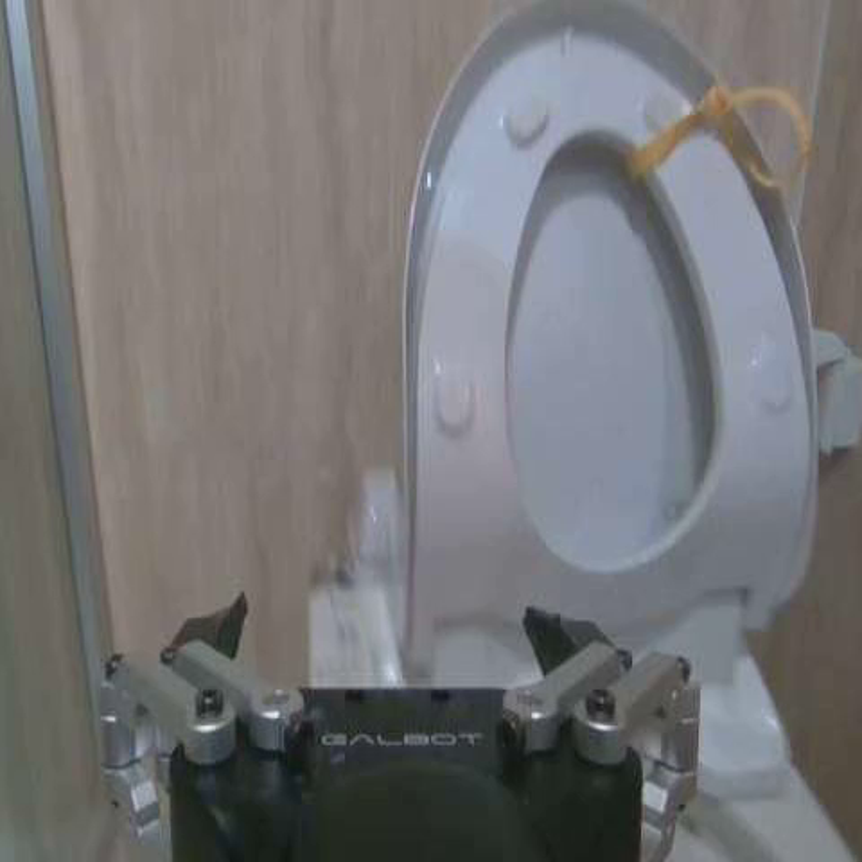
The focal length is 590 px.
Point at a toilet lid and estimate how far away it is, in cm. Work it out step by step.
Position in the image: (613, 467)
Endpoints: (405, 319), (807, 310)
Size in pixels = √((807 − 405)² + (319 − 310)²) = 402 px
Physical size ≈ 36.9 cm
Depth = focal length × physical size / size in pixels = 590 × 36.9 / 402 = 54.2 cm
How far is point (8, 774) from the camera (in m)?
0.702
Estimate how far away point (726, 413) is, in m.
0.527
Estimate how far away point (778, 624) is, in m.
0.942
